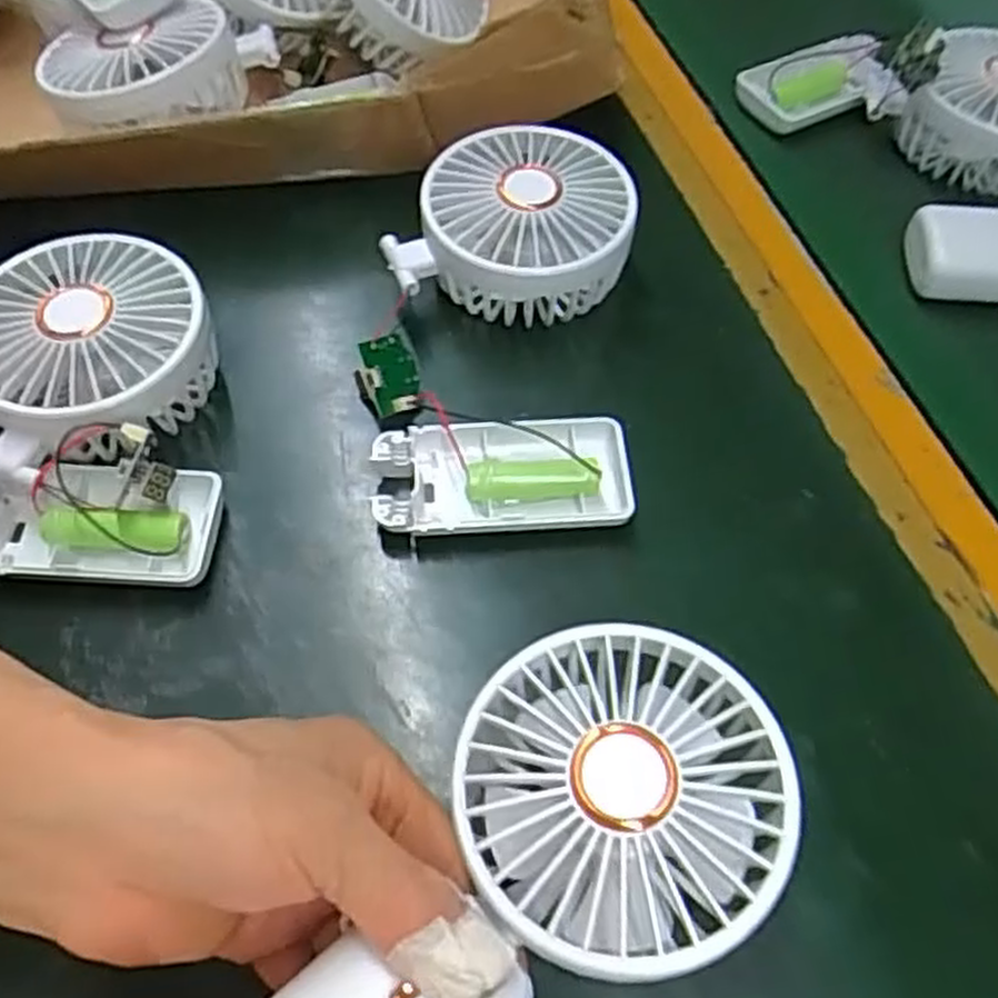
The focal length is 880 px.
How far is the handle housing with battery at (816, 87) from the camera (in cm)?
46.2
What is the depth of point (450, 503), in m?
0.319
